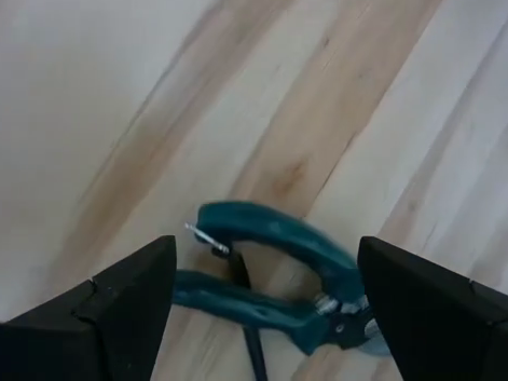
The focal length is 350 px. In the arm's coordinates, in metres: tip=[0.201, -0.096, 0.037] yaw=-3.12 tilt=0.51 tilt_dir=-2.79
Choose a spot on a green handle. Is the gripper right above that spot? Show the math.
Green handle: at (203, 293)
Where the gripper would land: (229, 226)
Offset right in the picture ≈ -0.012 m
Offset up in the picture ≈ -0.026 m
Picture right, in the arm's axes = (cos(yaw), sin(yaw)) = (cos(-3.12), sin(-3.12)) = (-1.000, -0.022)
Picture up, in the arm's axes = (-sin(yaw), cos(yaw)) = (0.022, -1.000)
Move = offset right · picture right + offset up · picture up = -0.012 · (-1.000, -0.022) + (-0.026) · (0.022, -1.000) = (0.011, 0.026) m
Target = tip + move = (0.201, -0.096) + (0.011, 0.026) = (0.212, -0.070) m
Distance to move = √(0.011² + 0.026²) = 0.028 m
Lined up (within 0.02 m)? 0.028 ≥ 0.02, so no
